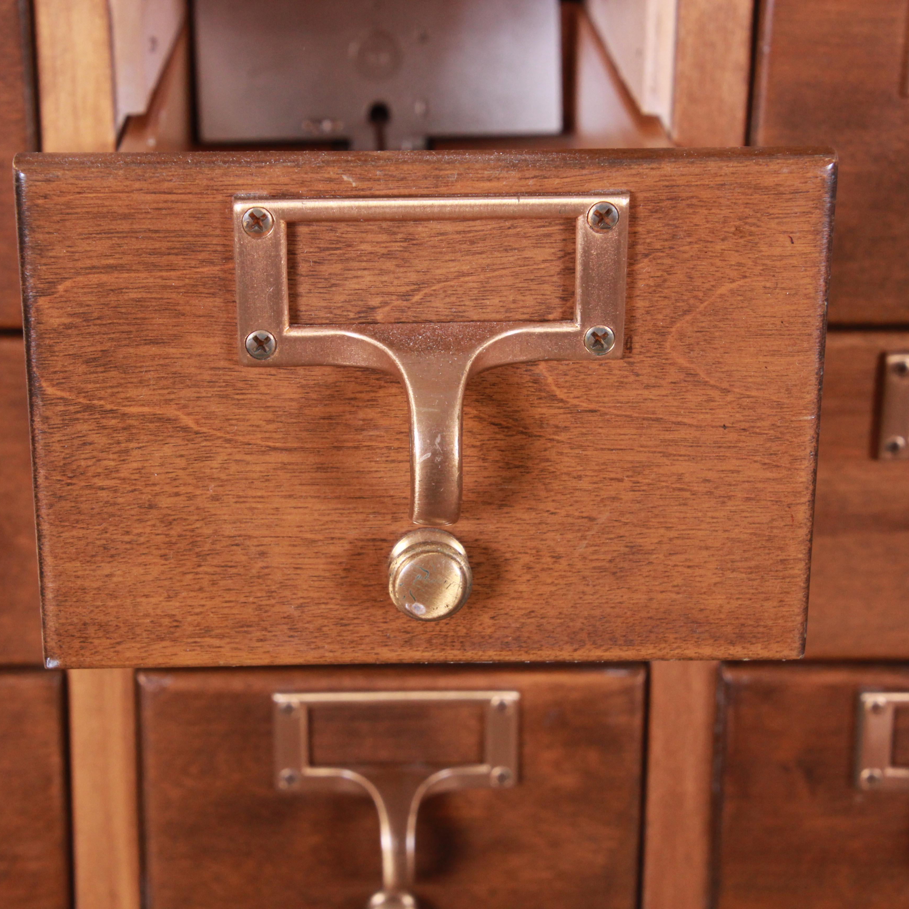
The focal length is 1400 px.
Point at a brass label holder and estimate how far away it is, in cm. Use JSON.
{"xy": [430, 344], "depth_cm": 27.4}
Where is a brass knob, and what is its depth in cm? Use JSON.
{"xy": [429, 574], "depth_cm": 27.9}
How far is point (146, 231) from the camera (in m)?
0.271
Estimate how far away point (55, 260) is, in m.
0.271
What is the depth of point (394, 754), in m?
0.365
